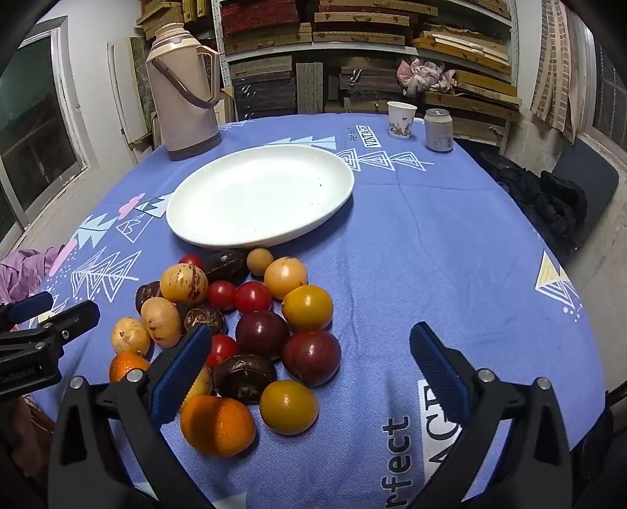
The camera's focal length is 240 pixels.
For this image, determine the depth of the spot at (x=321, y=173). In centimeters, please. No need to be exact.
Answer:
~35 cm.
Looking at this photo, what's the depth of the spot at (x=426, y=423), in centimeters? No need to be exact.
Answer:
~12 cm.
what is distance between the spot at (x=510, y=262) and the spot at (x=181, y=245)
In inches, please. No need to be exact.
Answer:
~16 in.
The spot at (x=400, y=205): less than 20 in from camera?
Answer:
Yes.
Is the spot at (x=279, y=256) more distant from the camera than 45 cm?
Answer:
No.
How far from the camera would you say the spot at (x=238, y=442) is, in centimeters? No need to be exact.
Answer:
~10 cm.
